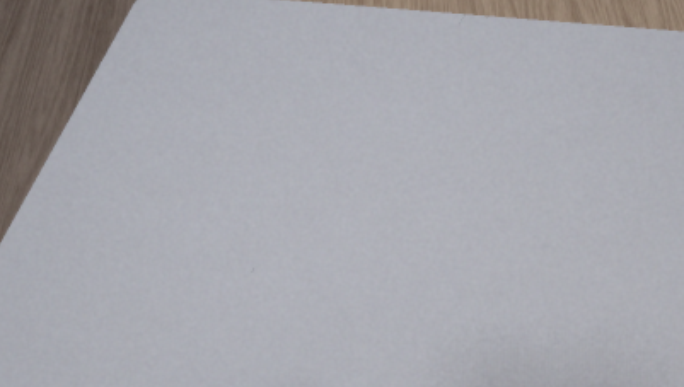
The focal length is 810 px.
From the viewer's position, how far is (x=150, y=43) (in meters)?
0.61

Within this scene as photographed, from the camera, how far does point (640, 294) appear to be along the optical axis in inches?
16.84

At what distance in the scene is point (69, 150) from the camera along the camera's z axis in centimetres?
57.1

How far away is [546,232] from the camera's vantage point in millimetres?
457
